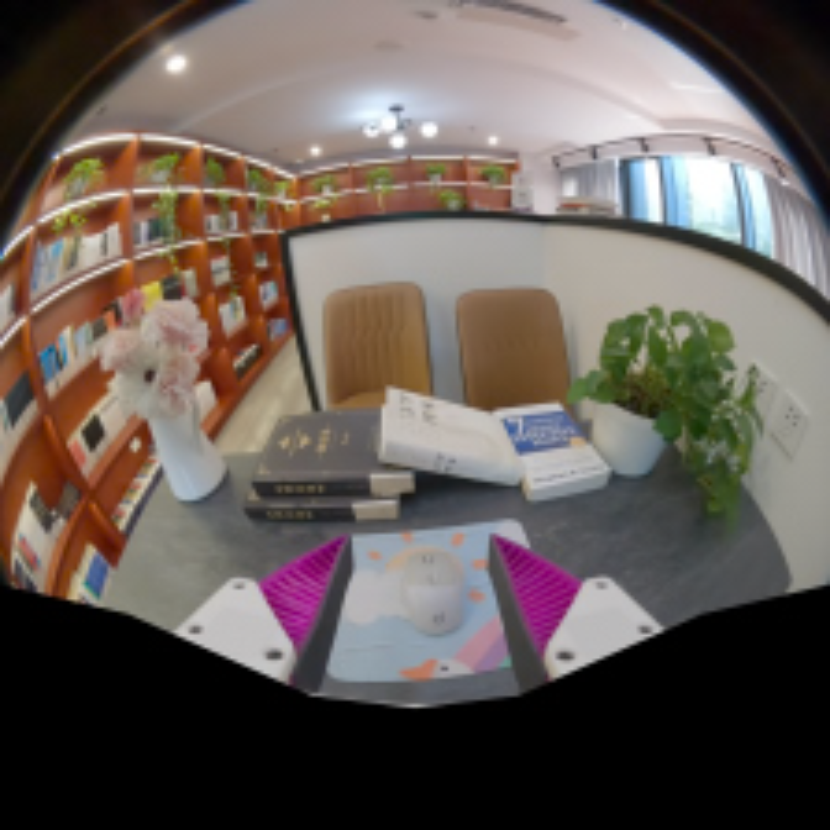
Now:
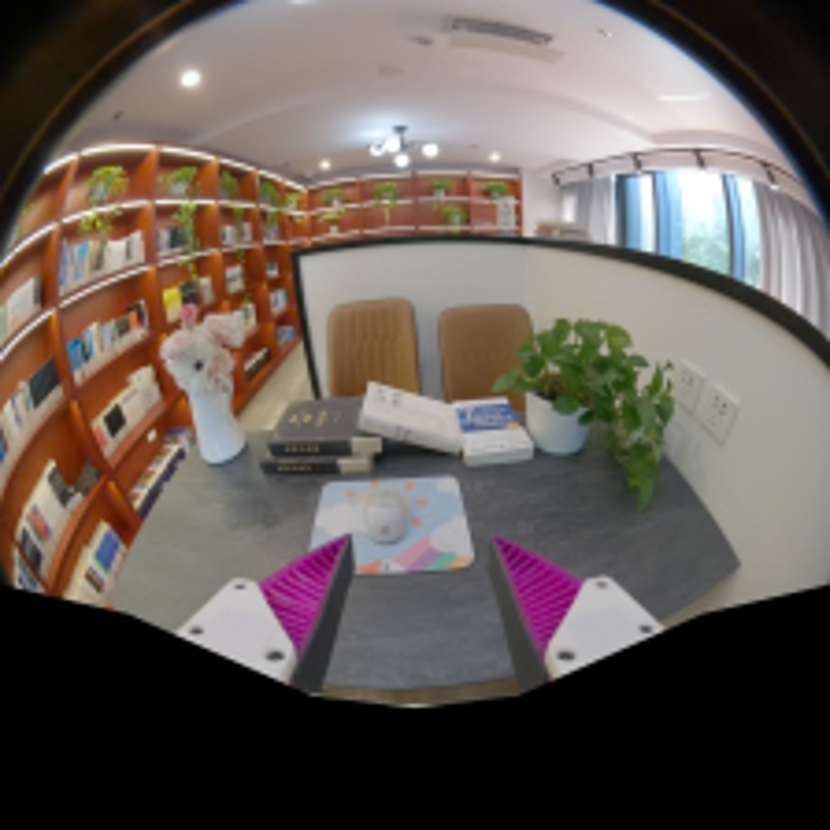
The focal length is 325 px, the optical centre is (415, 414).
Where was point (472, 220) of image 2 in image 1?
[470, 205]
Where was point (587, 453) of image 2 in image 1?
[660, 473]
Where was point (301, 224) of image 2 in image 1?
[292, 212]
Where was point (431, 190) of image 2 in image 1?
[427, 175]
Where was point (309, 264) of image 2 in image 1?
[301, 247]
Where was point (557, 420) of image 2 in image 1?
[636, 435]
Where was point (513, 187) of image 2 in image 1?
[511, 171]
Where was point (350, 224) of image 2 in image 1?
[342, 211]
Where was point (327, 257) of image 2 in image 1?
[322, 238]
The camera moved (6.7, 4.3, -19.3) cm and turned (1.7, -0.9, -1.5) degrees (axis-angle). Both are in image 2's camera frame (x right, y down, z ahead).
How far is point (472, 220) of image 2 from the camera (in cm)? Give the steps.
Same point in image 1: (470, 205)
Lens distortion: too large to triangulate
Depth by eye ≈ 409.7 cm
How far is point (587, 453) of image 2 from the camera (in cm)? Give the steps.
Same point in image 1: (660, 473)
Lens distortion: too large to triangulate
Depth by eye ≈ 62.6 cm
